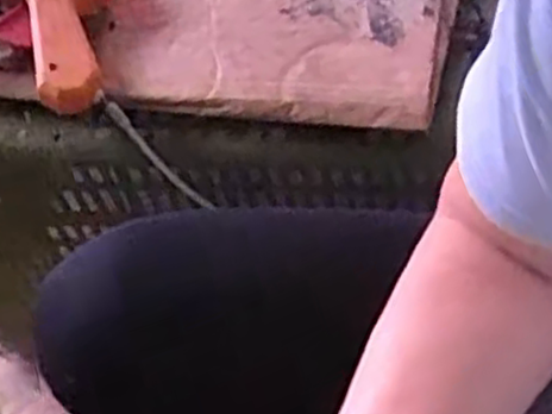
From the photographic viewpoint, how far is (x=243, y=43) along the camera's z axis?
720 millimetres

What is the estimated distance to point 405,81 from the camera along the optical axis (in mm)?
671

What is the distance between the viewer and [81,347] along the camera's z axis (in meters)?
0.496

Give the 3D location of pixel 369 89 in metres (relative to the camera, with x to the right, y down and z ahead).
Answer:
(0.070, -0.088, 0.670)

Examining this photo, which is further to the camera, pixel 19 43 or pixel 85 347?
pixel 19 43

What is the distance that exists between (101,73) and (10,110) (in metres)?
0.088

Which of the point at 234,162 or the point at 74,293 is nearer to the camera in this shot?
the point at 74,293

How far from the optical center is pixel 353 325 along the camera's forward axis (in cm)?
57.0

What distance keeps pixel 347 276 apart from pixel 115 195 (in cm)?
26.1

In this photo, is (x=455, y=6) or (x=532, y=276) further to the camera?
(x=455, y=6)

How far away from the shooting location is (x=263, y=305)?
21.45 inches

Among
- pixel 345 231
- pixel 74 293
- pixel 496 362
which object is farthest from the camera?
pixel 345 231

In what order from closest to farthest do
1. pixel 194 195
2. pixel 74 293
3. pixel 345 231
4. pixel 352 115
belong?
pixel 74 293
pixel 345 231
pixel 352 115
pixel 194 195

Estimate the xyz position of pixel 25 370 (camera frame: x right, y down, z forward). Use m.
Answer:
(-0.255, 0.167, 0.956)

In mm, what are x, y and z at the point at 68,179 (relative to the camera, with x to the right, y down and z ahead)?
(-168, -23, 748)

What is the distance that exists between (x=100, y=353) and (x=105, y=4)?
35.6 cm

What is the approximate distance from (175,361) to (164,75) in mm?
269

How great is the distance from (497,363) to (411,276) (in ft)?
0.183

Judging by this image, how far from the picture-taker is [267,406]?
550 millimetres

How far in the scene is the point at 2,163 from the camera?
75.4 cm

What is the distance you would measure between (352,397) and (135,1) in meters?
0.478

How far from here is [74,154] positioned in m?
0.718

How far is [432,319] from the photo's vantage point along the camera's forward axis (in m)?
0.392
